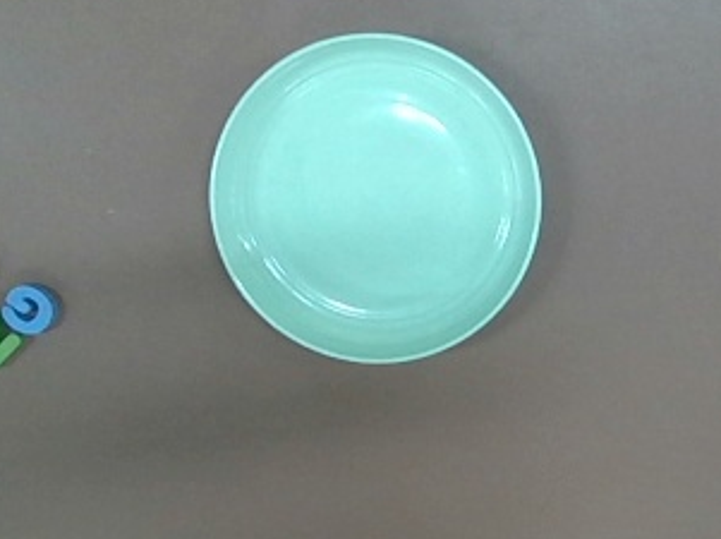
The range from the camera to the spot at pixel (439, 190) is 57.3 centimeters.
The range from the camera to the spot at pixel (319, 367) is 60.9 centimeters.
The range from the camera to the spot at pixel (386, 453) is 61.4 centimeters.
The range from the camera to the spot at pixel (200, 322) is 61.5 centimeters.
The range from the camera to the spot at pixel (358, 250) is 58.7 centimeters.
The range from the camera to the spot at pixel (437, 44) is 56.2 centimeters.
